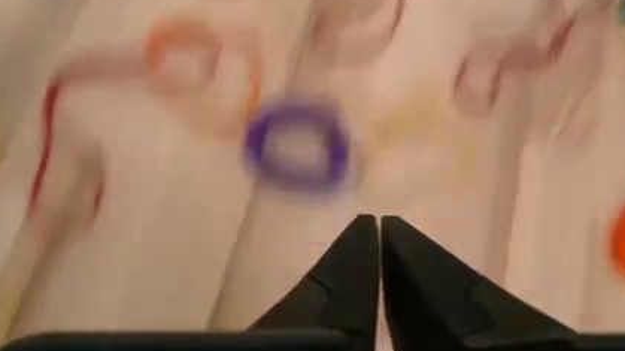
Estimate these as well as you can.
[request] Quick one: depth of the purple coil in centimetres?
[reply] Close to 25.1 cm.
[request] gripper aperture needed for the purple coil in centimetres?
[reply] Just about 5.3 cm.
